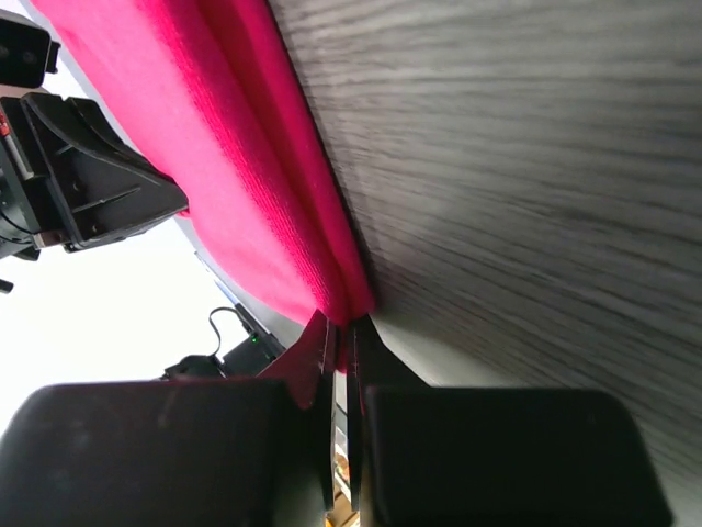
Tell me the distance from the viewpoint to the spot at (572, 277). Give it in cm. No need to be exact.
~6cm.

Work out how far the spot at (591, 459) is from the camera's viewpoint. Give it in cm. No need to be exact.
~3cm.

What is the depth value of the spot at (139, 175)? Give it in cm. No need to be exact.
~27cm.

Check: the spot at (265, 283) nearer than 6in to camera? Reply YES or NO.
NO.

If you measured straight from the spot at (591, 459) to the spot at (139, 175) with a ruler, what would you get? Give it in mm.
~294mm.

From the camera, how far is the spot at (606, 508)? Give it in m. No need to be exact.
~0.03m.

